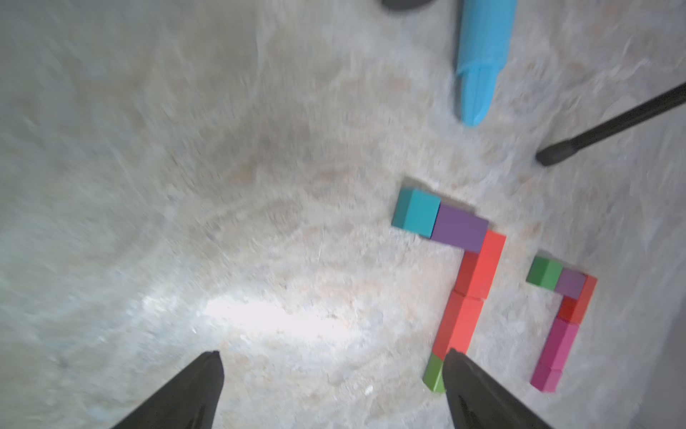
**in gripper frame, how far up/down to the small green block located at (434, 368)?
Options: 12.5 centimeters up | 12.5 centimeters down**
12.5 centimeters down

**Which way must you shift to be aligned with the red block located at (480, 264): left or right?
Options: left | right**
right

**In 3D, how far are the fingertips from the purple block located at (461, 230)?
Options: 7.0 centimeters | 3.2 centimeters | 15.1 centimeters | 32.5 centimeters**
15.1 centimeters

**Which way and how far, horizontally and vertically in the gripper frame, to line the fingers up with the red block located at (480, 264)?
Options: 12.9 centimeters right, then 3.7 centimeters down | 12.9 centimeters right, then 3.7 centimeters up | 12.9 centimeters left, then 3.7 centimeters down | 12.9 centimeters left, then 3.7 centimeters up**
12.9 centimeters right, then 3.7 centimeters down

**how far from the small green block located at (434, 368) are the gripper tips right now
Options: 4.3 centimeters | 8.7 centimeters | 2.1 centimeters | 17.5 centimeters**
17.5 centimeters

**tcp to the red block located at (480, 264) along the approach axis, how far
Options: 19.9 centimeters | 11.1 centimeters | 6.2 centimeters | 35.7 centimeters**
11.1 centimeters

